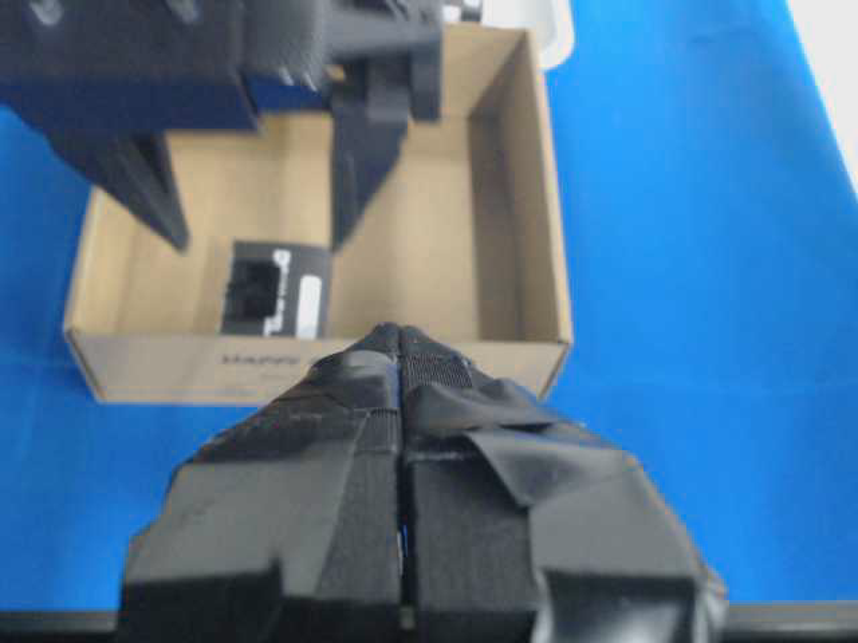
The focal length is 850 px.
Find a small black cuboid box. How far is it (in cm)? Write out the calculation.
Location: (278, 291)
Edge pixels: (226, 286), (328, 293)
Apparent size = √((328 - 226)² + (293 - 286)²) = 102 px
Real size ≈ 4.8 cm
Distance = focal length · real size / apparent size = 850 · 4.8 / 102 = 40.0 cm
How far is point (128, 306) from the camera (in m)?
0.407
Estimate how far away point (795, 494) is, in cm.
39.3
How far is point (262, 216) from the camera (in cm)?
44.4
